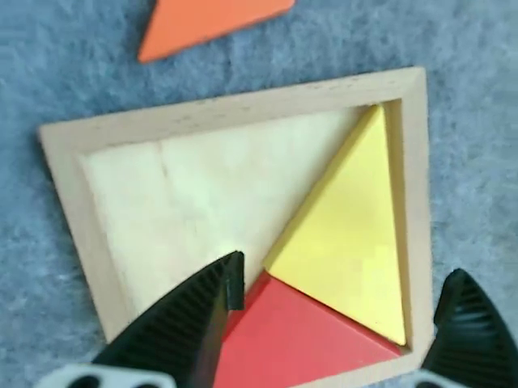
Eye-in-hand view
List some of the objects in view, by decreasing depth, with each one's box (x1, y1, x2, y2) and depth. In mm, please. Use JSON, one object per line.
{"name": "red triangle block", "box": [214, 272, 401, 388], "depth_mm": 133}
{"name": "yellow triangle block", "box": [265, 106, 406, 345], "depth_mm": 129}
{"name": "wooden tray", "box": [40, 68, 433, 387], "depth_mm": 119}
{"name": "orange block", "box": [138, 0, 295, 62], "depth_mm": 102}

